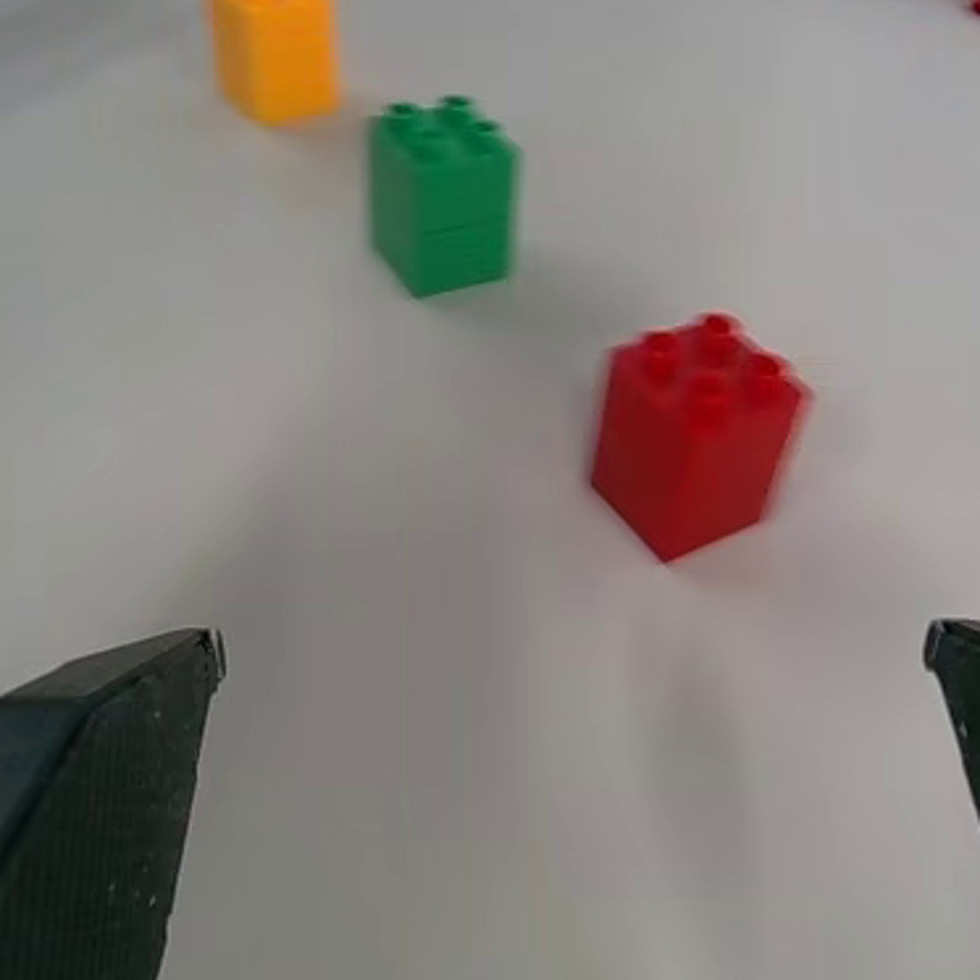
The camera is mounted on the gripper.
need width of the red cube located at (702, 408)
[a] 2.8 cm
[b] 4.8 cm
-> b
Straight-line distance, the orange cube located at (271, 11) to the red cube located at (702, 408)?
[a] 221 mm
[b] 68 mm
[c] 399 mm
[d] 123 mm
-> a
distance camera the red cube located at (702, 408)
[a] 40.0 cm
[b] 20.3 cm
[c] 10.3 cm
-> b
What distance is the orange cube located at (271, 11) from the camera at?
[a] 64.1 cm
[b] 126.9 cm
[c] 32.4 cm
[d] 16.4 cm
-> c
